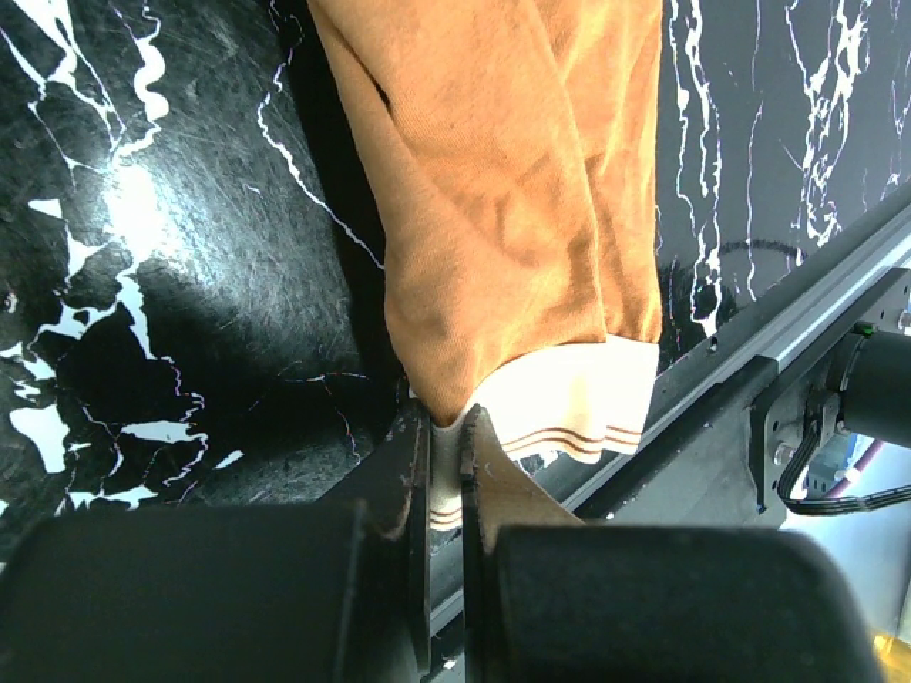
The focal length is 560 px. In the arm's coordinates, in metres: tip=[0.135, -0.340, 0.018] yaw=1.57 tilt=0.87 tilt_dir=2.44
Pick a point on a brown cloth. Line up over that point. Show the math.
Brown cloth: pixel (501, 114)
Spot straight below the gripper: (450, 418)
Offset right in the image: about 0.003 m
Offset up in the image: about 0.075 m
Image right, in the arm's axes = (cos(yaw), sin(yaw)) = (cos(1.57), sin(1.57)) = (0.001, 1.000)
Image up, in the arm's axes = (-sin(yaw), cos(yaw)) = (-1.000, 0.001)
Move = offset right * image right + offset up * image up = 0.003 * (0.001, 1.000) + 0.075 * (-1.000, 0.001) = (-0.075, 0.003) m
New position = tip + move = (0.135, -0.340) + (-0.075, 0.003) = (0.060, -0.337) m
Distance to move = sqrt((-0.075)^2 + 0.003^2) = 0.075 m
Lined up before moving (within 0.02 m)? 0.075 >= 0.02, so no
